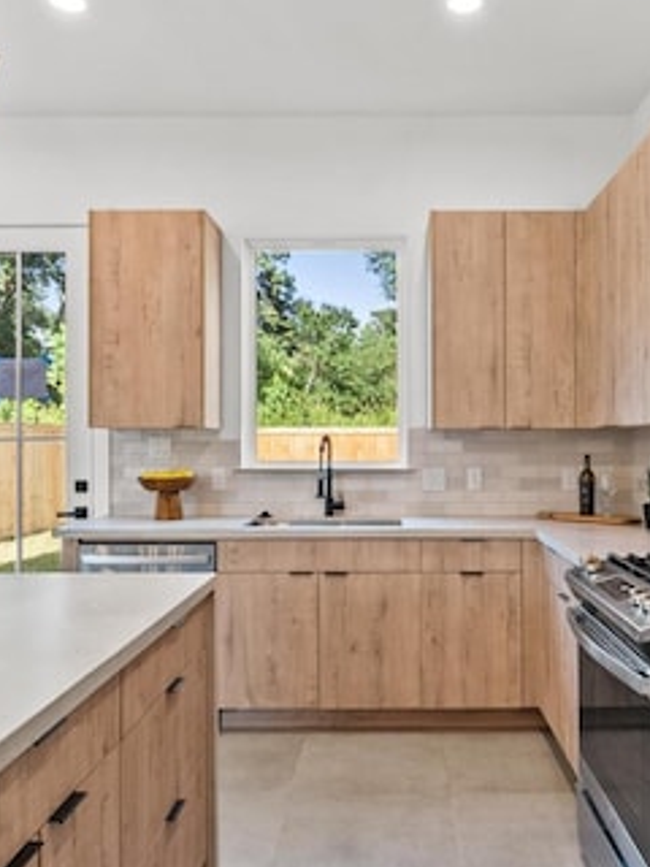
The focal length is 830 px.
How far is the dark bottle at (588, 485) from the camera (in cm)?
405.5
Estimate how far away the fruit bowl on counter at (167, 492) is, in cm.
409.0
